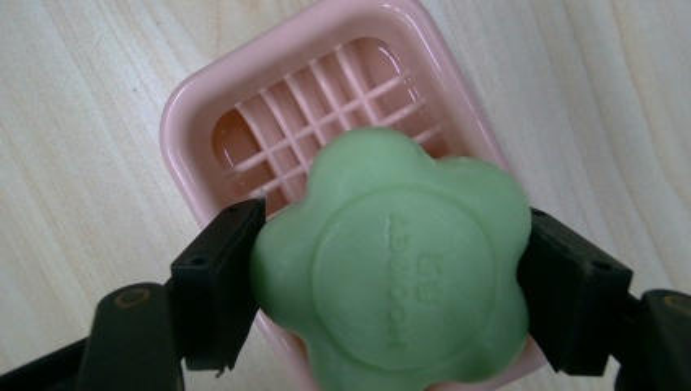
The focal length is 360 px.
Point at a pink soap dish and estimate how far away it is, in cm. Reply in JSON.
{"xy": [351, 69], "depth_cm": 11.5}
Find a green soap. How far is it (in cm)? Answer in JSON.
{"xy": [385, 258], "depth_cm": 6.6}
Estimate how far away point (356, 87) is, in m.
0.12
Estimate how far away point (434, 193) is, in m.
0.07
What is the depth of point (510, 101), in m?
0.13
